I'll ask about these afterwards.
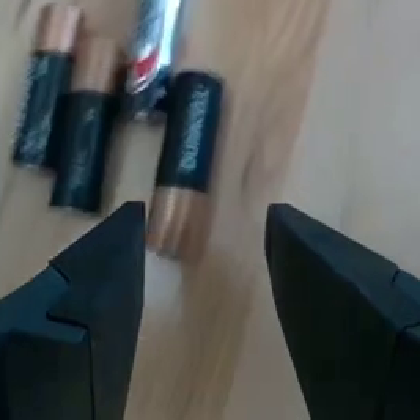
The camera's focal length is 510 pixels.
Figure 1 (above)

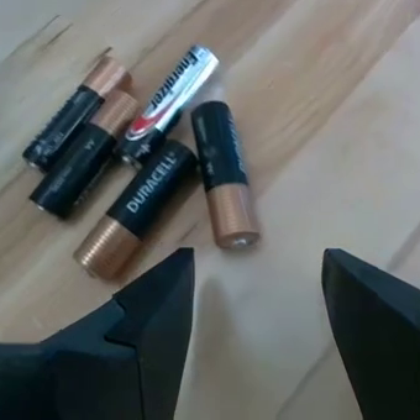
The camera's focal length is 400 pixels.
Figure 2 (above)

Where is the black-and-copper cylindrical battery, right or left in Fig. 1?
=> Left
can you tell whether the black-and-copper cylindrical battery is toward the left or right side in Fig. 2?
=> Left
